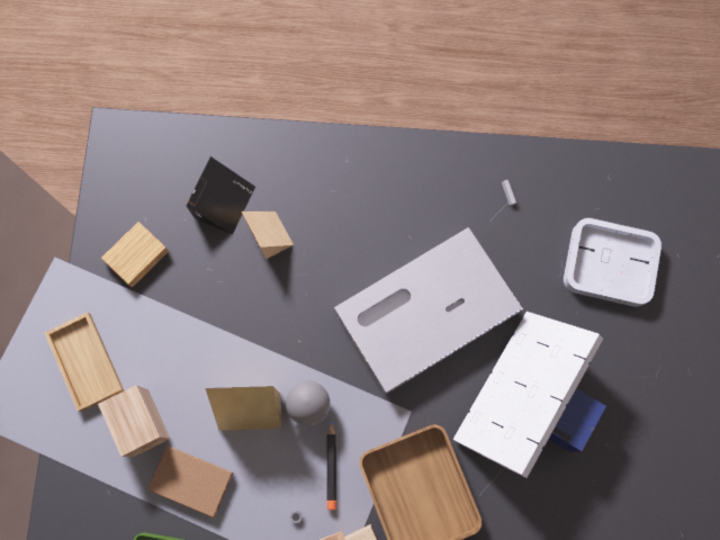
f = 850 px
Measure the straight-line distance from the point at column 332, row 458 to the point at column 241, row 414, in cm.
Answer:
roughly 11 cm
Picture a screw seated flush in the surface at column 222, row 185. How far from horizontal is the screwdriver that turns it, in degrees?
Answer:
roughly 45 degrees
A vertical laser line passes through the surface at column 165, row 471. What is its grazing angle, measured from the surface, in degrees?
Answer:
roughly 90 degrees
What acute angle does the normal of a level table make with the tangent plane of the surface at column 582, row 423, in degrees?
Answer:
roughly 90 degrees
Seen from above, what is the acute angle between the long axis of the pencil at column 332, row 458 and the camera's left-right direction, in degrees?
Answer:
roughly 89 degrees
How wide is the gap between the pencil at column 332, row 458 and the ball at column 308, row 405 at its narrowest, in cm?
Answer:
roughly 1 cm
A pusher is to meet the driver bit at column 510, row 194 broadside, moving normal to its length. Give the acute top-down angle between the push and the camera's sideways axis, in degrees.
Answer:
roughly 17 degrees
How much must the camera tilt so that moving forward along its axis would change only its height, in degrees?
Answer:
roughly 13 degrees
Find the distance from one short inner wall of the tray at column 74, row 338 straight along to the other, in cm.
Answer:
roughly 9 cm
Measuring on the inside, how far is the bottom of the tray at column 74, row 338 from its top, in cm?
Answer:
roughly 1 cm
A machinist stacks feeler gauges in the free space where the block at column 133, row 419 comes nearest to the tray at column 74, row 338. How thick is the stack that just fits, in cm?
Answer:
roughly 1 cm
